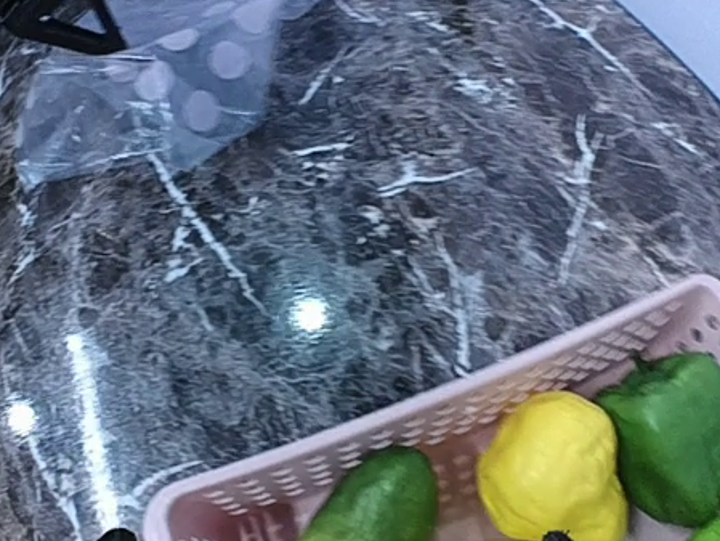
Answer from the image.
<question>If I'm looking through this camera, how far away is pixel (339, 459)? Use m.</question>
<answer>~0.23 m</answer>
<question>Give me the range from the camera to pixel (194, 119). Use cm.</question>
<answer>~38 cm</answer>
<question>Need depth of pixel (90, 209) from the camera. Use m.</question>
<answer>~0.37 m</answer>
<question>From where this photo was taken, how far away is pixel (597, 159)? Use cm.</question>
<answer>~40 cm</answer>
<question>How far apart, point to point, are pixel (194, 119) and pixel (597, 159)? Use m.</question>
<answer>~0.31 m</answer>
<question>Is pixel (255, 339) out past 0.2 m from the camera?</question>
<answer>yes</answer>
